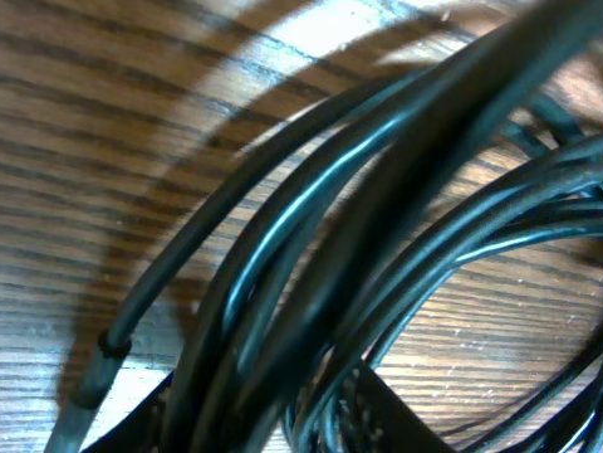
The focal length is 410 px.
How far does the point at x=533, y=393 lie from the point of view of this shot? No need to be exact.
Answer: Somewhere near 6 in.
please estimate depth for the point at x=294, y=44
No need to be exact.
Answer: I'd estimate 3 in.
How far away from the viewer does the point at x=131, y=190 sit? No need to be exact.
Answer: Approximately 3 in.
Depth estimate for the point at x=346, y=160, please. No need to be exact.
Answer: Close to 3 in.
